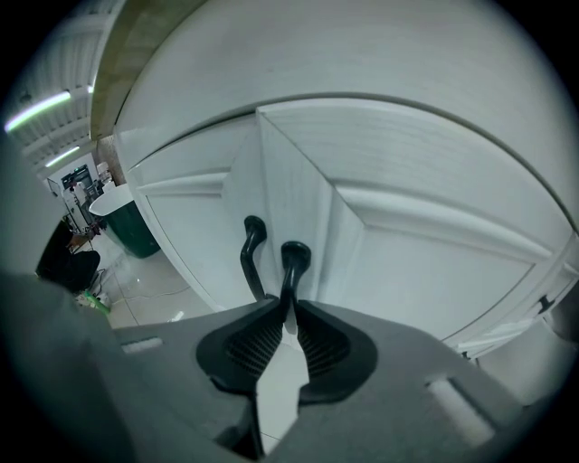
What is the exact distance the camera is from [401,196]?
48mm

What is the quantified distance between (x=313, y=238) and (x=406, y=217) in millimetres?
56

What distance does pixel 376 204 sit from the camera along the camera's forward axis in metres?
0.054

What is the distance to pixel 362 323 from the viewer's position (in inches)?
2.41

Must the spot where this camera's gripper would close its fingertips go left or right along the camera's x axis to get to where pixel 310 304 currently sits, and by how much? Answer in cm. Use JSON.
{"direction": "right", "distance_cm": 2.1}

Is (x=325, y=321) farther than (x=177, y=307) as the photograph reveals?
No

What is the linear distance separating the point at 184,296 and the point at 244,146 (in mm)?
898

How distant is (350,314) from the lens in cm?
7.3

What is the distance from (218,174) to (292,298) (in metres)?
0.097

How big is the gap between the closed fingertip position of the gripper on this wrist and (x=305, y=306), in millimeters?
26

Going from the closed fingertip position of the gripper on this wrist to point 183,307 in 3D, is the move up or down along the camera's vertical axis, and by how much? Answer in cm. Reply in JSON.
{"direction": "down", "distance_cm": 34.7}

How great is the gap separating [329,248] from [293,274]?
0.031 meters

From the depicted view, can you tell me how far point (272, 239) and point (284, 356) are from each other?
1.880 feet

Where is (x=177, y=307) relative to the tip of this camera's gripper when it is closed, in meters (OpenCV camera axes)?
(-0.601, 0.354, 0.457)

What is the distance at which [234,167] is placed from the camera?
7.2cm

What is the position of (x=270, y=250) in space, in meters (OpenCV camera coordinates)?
(-0.016, 0.014, 0.108)

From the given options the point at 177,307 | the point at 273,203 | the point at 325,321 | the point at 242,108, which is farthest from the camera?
the point at 177,307

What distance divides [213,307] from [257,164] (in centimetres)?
43.7

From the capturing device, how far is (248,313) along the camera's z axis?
0.245ft

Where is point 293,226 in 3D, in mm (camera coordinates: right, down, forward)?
(2, -4, 91)

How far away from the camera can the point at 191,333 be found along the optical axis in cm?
4.7

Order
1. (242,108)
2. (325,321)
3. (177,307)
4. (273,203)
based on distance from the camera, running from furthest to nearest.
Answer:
(177,307)
(273,203)
(325,321)
(242,108)

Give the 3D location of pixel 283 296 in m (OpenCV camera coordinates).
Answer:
(-0.005, 0.045, 0.092)

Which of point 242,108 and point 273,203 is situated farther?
point 273,203

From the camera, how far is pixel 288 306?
0.309ft

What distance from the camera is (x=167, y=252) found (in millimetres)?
239

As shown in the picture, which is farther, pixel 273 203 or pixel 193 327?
pixel 273 203
